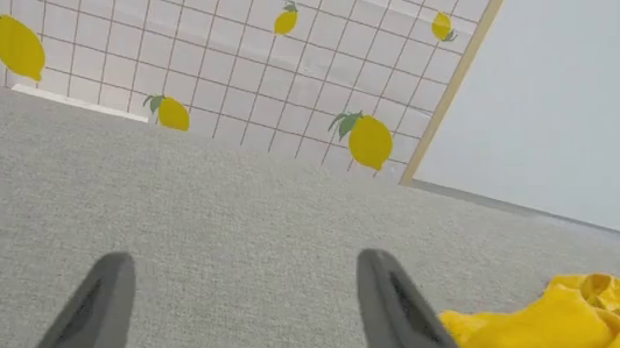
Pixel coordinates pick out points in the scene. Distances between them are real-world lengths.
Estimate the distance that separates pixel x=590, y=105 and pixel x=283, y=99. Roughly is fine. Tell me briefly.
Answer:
approx 65 centimetres
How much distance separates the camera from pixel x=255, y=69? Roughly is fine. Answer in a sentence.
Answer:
The camera is 92 centimetres from pixel x=255, y=69.
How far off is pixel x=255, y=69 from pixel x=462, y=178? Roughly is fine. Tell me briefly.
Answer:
Roughly 56 centimetres in a straight line.
